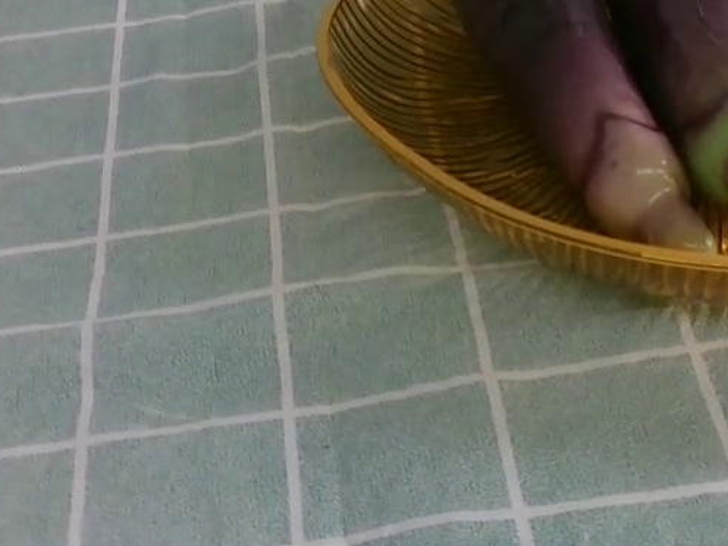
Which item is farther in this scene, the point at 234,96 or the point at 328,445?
the point at 234,96

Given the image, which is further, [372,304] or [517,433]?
[372,304]

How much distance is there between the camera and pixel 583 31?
0.353 m

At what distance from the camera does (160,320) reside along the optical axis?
13.25 inches

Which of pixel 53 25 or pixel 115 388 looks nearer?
pixel 115 388

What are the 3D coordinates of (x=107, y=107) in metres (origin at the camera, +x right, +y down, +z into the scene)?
(-0.079, -0.051, 0.418)

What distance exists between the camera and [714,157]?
315 mm

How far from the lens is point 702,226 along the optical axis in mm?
318

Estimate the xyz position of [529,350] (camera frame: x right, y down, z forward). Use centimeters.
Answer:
(3.9, 1.8, 31.4)

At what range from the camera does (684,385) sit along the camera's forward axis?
299mm

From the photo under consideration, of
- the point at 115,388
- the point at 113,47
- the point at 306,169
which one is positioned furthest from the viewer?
the point at 113,47

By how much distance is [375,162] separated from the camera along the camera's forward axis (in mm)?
381

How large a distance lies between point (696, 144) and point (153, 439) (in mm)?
148

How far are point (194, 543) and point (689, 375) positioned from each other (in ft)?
0.386

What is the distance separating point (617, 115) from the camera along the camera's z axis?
1.084ft

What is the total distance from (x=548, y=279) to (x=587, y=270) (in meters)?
0.022

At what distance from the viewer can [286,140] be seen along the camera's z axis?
0.393 metres

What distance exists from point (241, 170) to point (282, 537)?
137mm

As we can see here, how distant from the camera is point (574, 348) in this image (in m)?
0.312

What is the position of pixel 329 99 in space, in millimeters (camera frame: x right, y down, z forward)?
(-10, -53, 409)

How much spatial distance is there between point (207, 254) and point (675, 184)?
0.406 feet

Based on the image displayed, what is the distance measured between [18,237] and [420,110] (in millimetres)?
119

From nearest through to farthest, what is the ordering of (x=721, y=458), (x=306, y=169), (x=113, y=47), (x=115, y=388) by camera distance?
(x=721, y=458), (x=115, y=388), (x=306, y=169), (x=113, y=47)
